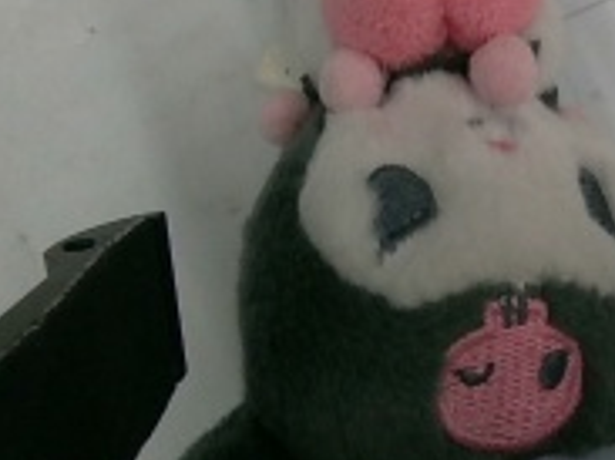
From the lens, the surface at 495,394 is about 3.2 inches away.
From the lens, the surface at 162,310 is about 3.7 inches away.
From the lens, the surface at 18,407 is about 2.7 inches away.
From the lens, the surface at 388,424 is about 3.3 inches away.
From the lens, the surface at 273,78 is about 5.7 inches away.
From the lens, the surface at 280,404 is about 3.6 inches away.
